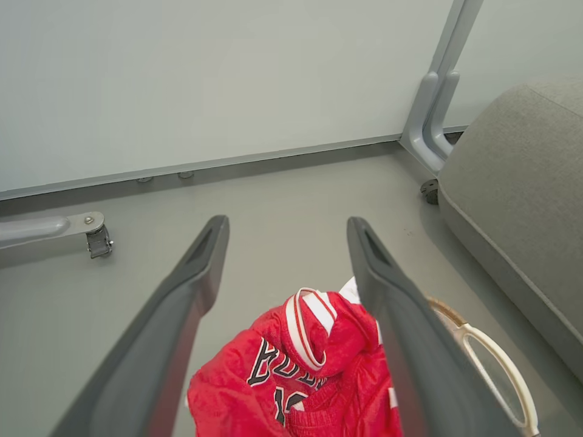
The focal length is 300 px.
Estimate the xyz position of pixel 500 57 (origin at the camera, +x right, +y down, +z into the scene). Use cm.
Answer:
(51.9, -40.0, 73.3)

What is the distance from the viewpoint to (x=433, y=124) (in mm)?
794

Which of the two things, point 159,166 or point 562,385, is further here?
point 159,166

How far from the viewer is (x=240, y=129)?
638 mm

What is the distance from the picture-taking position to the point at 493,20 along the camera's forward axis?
654 millimetres

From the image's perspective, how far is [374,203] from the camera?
2.405 feet

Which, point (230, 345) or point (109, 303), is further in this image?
point (109, 303)

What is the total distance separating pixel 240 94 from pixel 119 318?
1.560 feet

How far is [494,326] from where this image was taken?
525 mm

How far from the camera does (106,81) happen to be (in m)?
0.491

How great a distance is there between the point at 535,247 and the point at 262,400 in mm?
442

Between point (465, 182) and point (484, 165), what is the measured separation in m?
0.046

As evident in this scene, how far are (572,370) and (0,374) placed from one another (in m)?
0.886

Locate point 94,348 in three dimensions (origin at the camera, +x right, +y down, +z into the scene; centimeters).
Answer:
(-32.1, 21.2, 44.8)

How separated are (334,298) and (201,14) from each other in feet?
1.607

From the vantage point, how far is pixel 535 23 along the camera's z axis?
691 millimetres

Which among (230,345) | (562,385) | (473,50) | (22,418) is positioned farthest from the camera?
(473,50)

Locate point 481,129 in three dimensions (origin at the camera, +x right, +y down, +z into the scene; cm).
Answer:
(32.3, -15.1, 50.3)

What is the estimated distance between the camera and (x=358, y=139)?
2.523 feet

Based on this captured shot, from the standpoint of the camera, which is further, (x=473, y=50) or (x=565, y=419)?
(x=473, y=50)

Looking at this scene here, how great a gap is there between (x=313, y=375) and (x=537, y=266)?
0.374 metres

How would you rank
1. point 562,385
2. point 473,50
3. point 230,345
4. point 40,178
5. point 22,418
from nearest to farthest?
point 230,345, point 22,418, point 562,385, point 40,178, point 473,50

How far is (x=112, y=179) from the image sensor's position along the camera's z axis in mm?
616
